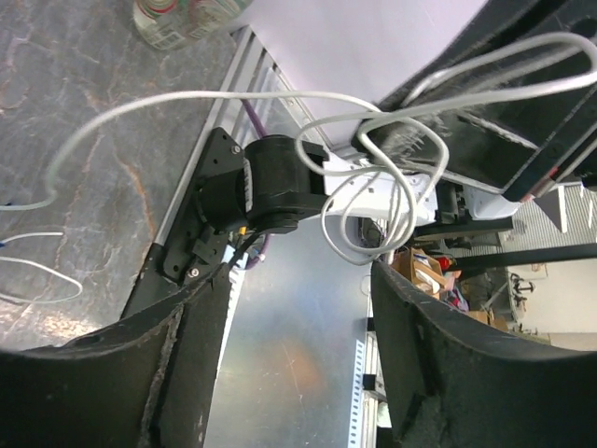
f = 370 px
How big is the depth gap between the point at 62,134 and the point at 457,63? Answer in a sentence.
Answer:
The additional distance from the camera to the point at 62,134, beyond the point at 457,63, is 173 mm.
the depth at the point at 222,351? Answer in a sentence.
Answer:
The range from the camera to the point at 222,351 is 404 mm.
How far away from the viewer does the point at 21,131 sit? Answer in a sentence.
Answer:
The camera is separated from the point at 21,131 by 271 mm.
